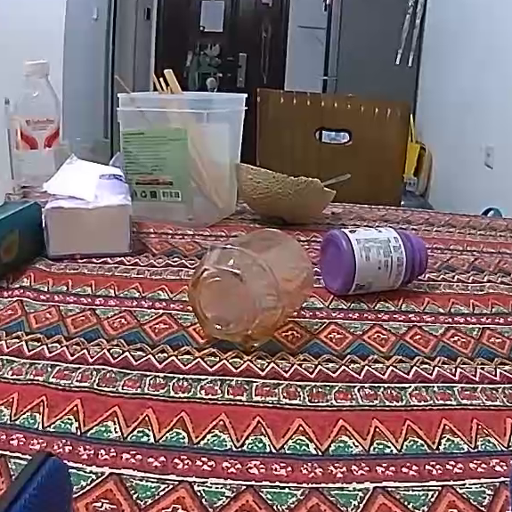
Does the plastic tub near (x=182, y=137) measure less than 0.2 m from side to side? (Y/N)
Y

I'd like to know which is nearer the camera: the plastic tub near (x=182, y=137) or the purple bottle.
purple bottle

